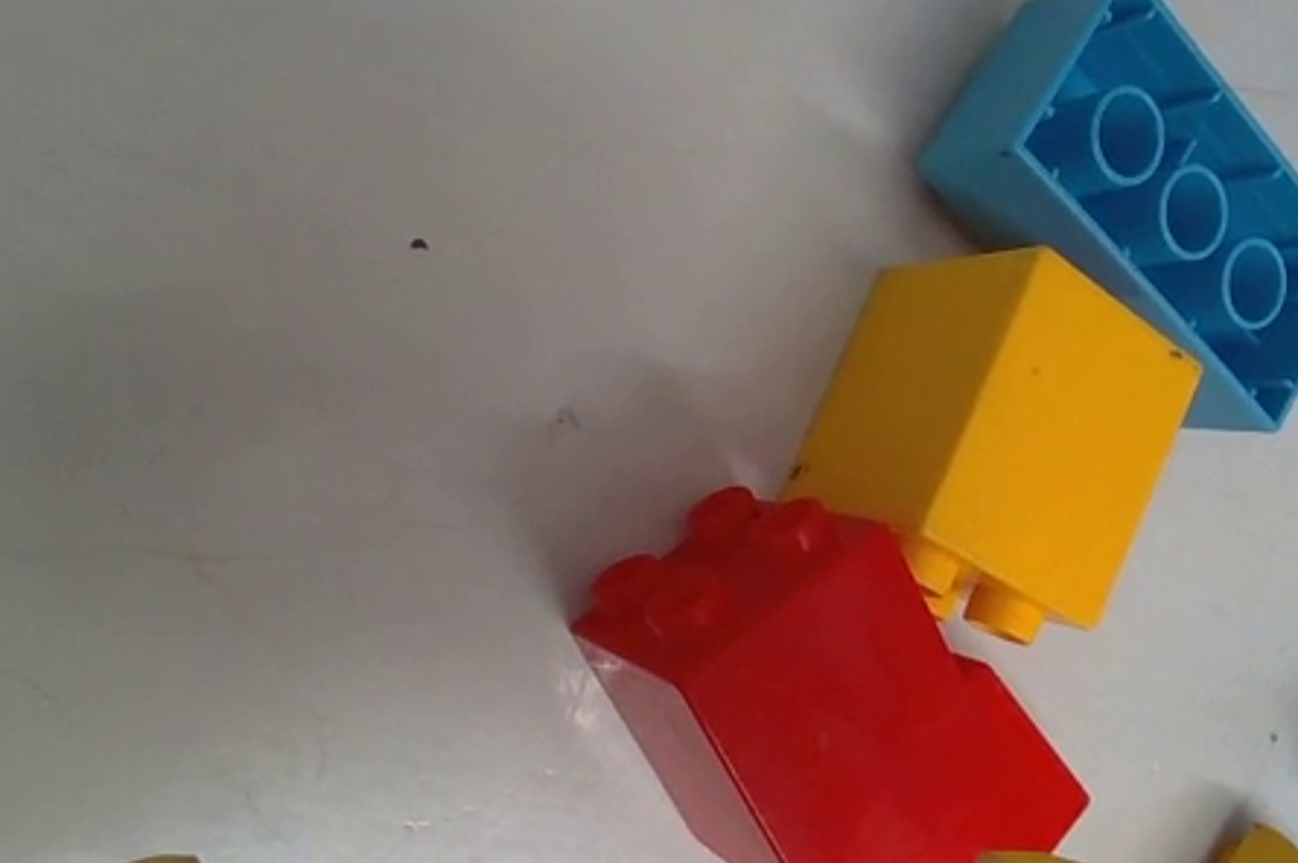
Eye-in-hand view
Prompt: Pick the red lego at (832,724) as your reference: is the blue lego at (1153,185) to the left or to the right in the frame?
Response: Right

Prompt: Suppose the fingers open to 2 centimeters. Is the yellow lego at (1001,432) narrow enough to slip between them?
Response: Nope

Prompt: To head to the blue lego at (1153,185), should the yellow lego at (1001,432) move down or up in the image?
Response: Up

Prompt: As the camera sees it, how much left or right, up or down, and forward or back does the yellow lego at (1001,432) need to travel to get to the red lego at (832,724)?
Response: 2.2 centimeters to the left / 3.4 centimeters down / 0.6 centimeters back

